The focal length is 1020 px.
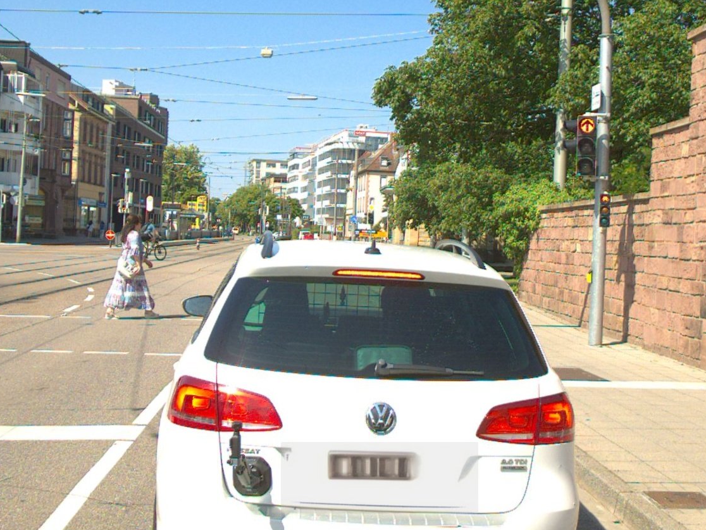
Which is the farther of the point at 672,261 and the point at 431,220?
the point at 431,220

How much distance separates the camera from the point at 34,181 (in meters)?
78.8

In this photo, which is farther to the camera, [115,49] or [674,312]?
[115,49]

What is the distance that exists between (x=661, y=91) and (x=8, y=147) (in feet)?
206

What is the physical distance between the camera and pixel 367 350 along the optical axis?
3.82 metres

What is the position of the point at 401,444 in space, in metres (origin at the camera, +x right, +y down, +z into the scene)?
(0.17, 0.60, 3.60)

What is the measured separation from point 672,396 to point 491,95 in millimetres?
17330

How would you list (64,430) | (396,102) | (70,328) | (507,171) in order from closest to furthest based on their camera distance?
(64,430), (70,328), (396,102), (507,171)

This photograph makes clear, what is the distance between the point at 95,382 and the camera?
979cm

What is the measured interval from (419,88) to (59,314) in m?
11.9

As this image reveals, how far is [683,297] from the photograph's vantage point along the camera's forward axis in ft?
43.0

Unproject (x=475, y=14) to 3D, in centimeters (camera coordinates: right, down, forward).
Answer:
(281, -545, 2327)

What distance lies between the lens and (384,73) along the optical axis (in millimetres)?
28078

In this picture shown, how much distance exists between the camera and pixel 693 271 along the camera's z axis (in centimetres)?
1269

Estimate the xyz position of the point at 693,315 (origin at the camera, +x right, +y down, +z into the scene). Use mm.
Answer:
(4180, 586, 12634)

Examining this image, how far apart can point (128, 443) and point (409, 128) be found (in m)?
23.3

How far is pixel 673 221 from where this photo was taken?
44.6 ft

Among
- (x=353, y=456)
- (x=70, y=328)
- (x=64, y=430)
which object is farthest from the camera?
(x=70, y=328)

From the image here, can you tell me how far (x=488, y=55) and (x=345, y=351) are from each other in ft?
66.7

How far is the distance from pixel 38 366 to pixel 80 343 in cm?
203

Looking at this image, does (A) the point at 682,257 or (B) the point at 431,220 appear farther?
(B) the point at 431,220

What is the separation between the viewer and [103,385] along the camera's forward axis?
957 centimetres

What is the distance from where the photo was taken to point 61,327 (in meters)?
14.9
